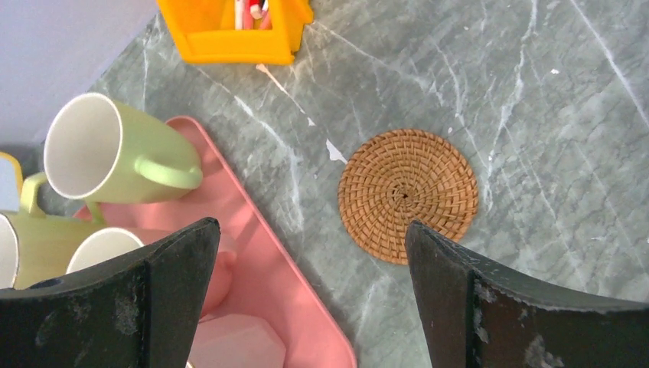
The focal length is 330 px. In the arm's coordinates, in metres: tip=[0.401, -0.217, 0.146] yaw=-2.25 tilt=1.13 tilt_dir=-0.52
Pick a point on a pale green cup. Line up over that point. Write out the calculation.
Pale green cup: at (118, 160)
Where the gripper would land: (364, 239)
Offset right in the picture ≈ -0.153 m
Offset up in the picture ≈ 0.050 m
Picture right, in the arm's axes = (cos(yaw), sin(yaw)) = (cos(-2.25), sin(-2.25)) = (-0.628, -0.778)
Picture up, in the arm's axes = (-sin(yaw), cos(yaw)) = (0.778, -0.628)
Move = offset right · picture right + offset up · picture up = -0.153 · (-0.628, -0.778) + 0.050 · (0.778, -0.628) = (0.135, 0.088) m
New position = tip + move = (0.401, -0.217) + (0.135, 0.088) = (0.536, -0.129) m
Length of the move = √(0.135² + 0.088²) = 0.161 m
Lined up to begin with (within 0.02 m)? 0.161 ≥ 0.02, so no
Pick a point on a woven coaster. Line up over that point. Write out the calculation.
Woven coaster: at (409, 179)
Where the gripper would land: (364, 239)
Offset right in the picture ≈ 0.037 m
Offset up in the picture ≈ 0.047 m
Picture right, in the arm's axes = (cos(yaw), sin(yaw)) = (cos(-2.25), sin(-2.25)) = (-0.628, -0.778)
Picture up, in the arm's axes = (-sin(yaw), cos(yaw)) = (0.778, -0.628)
Move = offset right · picture right + offset up · picture up = 0.037 · (-0.628, -0.778) + 0.047 · (0.778, -0.628) = (0.013, -0.058) m
New position = tip + move = (0.401, -0.217) + (0.013, -0.058) = (0.414, -0.275) m
Length of the move = √(0.013² + (-0.058)²) = 0.059 m
Lined up to begin with (within 0.02 m)? 0.059 ≥ 0.02, so no
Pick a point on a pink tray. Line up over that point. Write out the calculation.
Pink tray: at (271, 294)
Where the gripper would land: (364, 239)
Offset right in the picture ≈ -0.083 m
Offset up in the picture ≈ -0.047 m
Picture right, in the arm's axes = (cos(yaw), sin(yaw)) = (cos(-2.25), sin(-2.25)) = (-0.628, -0.778)
Picture up, in the arm's axes = (-sin(yaw), cos(yaw)) = (0.778, -0.628)
Move = offset right · picture right + offset up · picture up = -0.083 · (-0.628, -0.778) + (-0.047) · (0.778, -0.628) = (0.016, 0.094) m
New position = tip + move = (0.401, -0.217) + (0.016, 0.094) = (0.417, -0.123) m
Length of the move = √(0.016² + 0.094²) = 0.095 m
Lined up to begin with (within 0.02 m)? 0.095 ≥ 0.02, so no
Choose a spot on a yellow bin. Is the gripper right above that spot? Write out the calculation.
Yellow bin: at (199, 19)
Where the gripper would land: (364, 239)
Offset right in the picture ≈ -0.152 m
Offset up in the picture ≈ 0.211 m
Picture right, in the arm's axes = (cos(yaw), sin(yaw)) = (cos(-2.25), sin(-2.25)) = (-0.628, -0.778)
Picture up, in the arm's axes = (-sin(yaw), cos(yaw)) = (0.778, -0.628)
Move = offset right · picture right + offset up · picture up = -0.152 · (-0.628, -0.778) + 0.211 · (0.778, -0.628) = (0.260, -0.014) m
New position = tip + move = (0.401, -0.217) + (0.260, -0.014) = (0.661, -0.231) m
Length of the move = √(0.260² + (-0.014)²) = 0.260 m
Lined up (within 0.02 m)? 0.260 ≥ 0.02, so no
